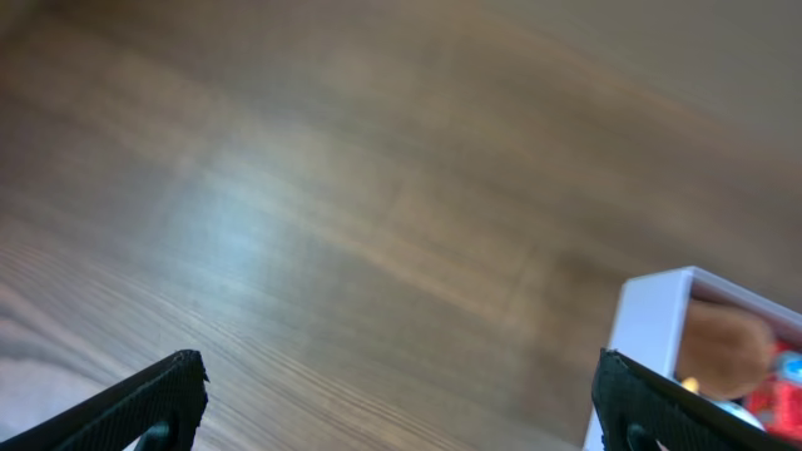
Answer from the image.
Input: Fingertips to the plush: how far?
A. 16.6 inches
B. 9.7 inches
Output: A
